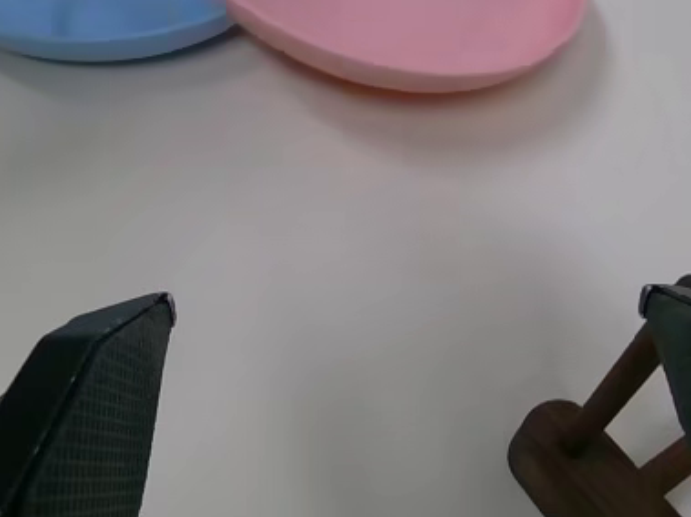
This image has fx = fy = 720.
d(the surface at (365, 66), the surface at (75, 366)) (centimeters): 22.2
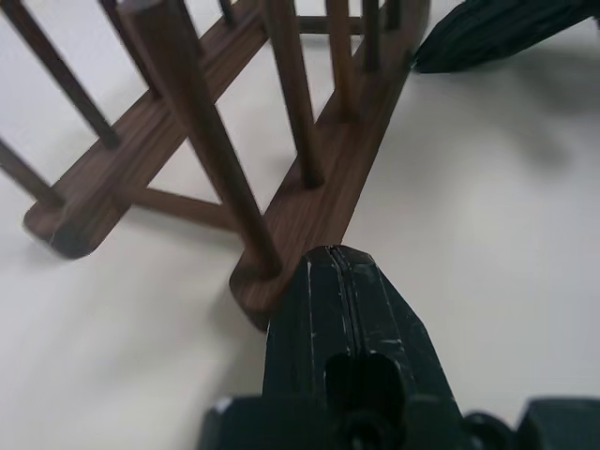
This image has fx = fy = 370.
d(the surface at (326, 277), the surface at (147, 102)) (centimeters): 15.9
